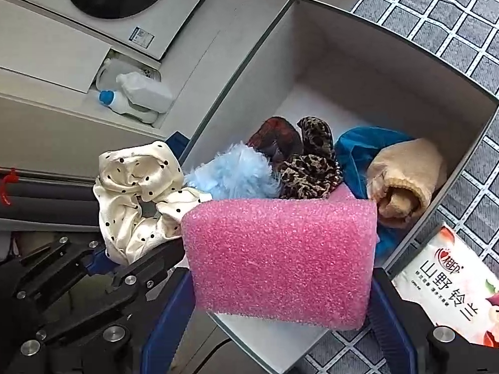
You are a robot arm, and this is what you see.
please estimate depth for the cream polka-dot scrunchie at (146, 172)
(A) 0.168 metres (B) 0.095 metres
(A) 0.168 metres
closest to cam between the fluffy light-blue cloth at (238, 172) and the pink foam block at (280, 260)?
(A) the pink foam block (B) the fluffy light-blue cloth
(A) the pink foam block
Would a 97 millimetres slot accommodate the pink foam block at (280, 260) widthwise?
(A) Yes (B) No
(A) Yes
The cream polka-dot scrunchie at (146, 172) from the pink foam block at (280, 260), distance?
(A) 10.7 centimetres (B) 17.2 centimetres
(A) 10.7 centimetres
